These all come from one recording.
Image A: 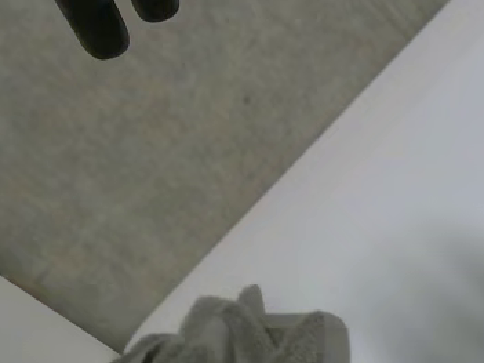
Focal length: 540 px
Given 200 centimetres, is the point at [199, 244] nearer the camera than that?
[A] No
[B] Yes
B
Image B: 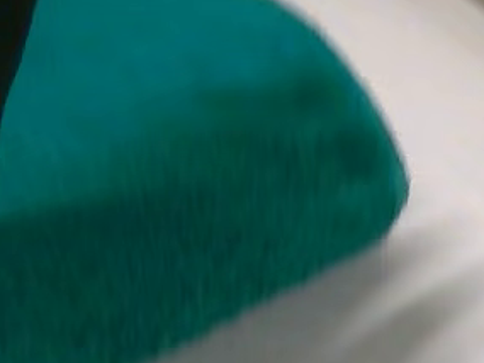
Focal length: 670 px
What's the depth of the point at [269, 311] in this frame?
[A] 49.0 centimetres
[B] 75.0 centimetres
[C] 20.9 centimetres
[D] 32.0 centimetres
C
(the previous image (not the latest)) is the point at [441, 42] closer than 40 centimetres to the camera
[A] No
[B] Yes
A
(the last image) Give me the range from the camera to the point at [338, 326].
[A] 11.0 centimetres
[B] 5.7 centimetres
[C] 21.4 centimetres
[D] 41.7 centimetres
C
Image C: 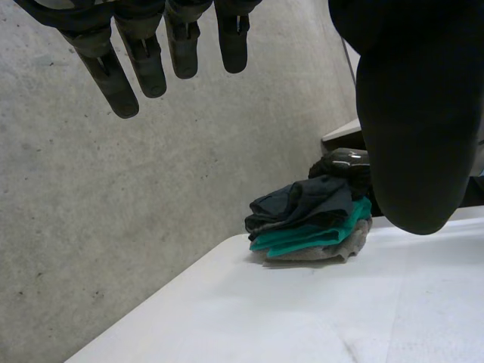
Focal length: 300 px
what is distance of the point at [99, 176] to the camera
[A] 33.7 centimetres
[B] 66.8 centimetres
B
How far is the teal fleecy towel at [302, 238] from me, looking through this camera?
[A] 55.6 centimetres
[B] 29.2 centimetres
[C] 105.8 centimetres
A
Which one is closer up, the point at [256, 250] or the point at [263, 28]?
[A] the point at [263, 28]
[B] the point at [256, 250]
B
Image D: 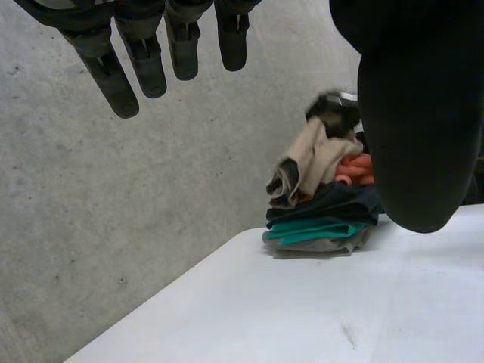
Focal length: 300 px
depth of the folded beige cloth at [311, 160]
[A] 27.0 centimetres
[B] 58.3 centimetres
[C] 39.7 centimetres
B
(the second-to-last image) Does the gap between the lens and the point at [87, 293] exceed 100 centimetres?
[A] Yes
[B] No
B
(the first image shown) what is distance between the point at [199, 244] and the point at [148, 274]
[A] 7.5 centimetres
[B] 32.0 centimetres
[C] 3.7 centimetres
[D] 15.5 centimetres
A
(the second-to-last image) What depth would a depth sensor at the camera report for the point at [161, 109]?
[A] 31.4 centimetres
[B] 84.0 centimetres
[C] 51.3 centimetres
B
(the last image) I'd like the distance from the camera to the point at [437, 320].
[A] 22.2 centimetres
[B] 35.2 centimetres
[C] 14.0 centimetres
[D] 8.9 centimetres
B
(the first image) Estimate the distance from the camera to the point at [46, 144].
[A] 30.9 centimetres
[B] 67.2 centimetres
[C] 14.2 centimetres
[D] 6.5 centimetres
B
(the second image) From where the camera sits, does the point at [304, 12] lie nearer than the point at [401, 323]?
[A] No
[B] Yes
A
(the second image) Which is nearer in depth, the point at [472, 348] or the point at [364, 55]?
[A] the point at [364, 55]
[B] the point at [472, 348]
B
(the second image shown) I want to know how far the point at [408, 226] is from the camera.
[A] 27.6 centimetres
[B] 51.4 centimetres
A
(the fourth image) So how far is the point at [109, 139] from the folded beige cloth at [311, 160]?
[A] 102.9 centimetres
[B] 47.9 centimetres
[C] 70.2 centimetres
B
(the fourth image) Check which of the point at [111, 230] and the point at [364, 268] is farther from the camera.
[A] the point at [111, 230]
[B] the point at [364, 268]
A
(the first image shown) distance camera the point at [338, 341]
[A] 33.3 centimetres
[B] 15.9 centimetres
A
